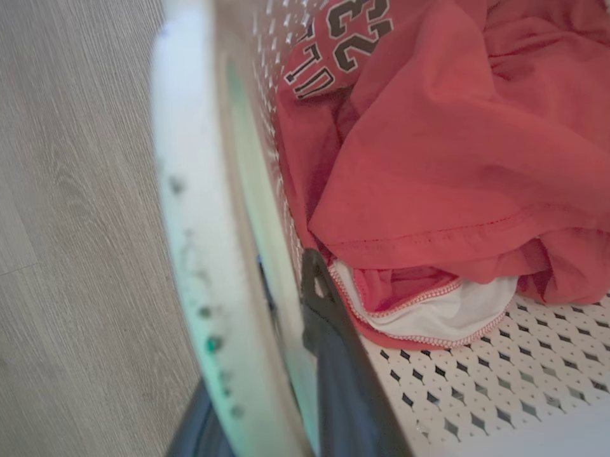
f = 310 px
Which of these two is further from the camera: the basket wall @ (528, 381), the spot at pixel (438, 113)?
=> basket wall @ (528, 381)
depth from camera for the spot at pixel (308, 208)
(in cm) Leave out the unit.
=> 15.9
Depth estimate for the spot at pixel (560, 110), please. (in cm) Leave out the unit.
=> 14.2
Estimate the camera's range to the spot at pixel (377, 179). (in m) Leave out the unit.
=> 0.140
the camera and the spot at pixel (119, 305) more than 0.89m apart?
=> No
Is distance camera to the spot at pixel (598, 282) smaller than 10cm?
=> No
